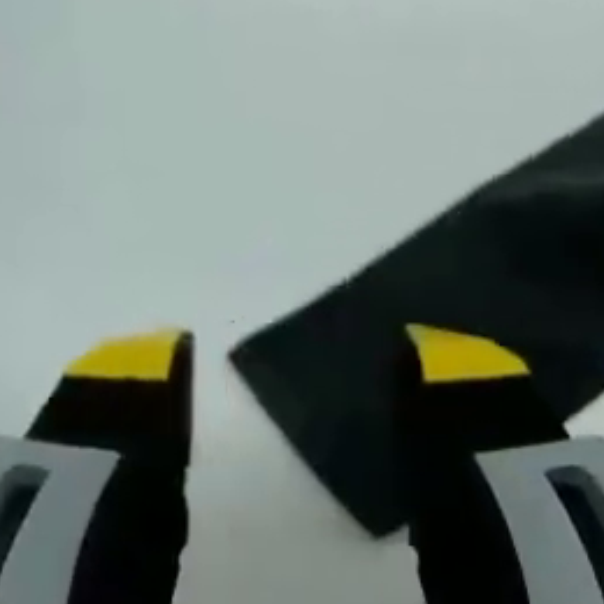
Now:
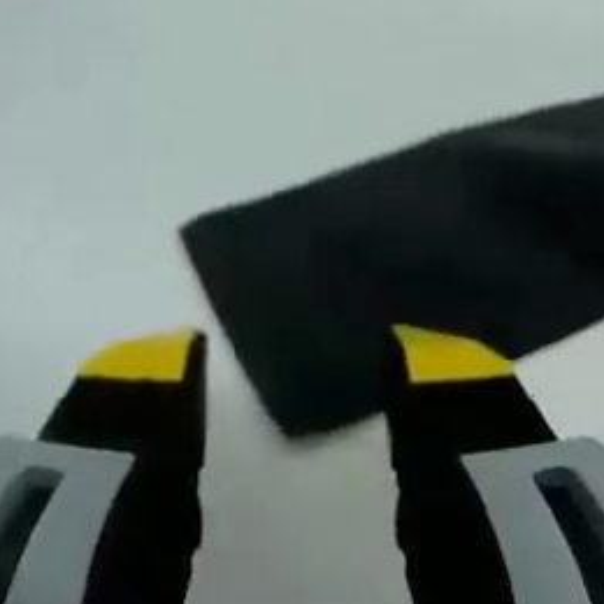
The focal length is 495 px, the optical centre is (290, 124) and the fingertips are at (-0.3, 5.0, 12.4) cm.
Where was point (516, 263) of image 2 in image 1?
[560, 319]
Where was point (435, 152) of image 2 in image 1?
[463, 218]
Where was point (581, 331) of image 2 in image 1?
out of view
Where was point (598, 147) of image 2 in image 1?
out of view
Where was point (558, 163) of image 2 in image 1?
[590, 196]
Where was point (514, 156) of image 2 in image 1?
[542, 207]
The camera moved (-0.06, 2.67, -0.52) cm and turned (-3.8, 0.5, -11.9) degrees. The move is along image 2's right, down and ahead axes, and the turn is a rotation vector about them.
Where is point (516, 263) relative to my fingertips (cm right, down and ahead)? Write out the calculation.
In image 1: (560, 319)
Lens distortion: too large to triangulate
Estimated depth ≈ 15.4 cm
Right of the camera ≈ 7.8 cm
Down from the camera ≈ 4.8 cm
Offset = (right, down, depth) - fingertips = (7.8, 4.8, 15.4) - (-0.3, 5.0, 12.4) = (8.1, -0.2, 3.0) cm
Between the fingers? no
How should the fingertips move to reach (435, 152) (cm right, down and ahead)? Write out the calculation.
In image 1: (463, 218)
Lens distortion: too large to triangulate
Estimated depth ≈ 19.5 cm
Right of the camera ≈ 5.9 cm
Down from the camera ≈ 1.1 cm
Offset = (right, down, depth) - fingertips = (5.9, 1.1, 19.5) - (-0.3, 5.0, 12.4) = (6.2, -3.9, 7.1) cm
Between the fingers? no
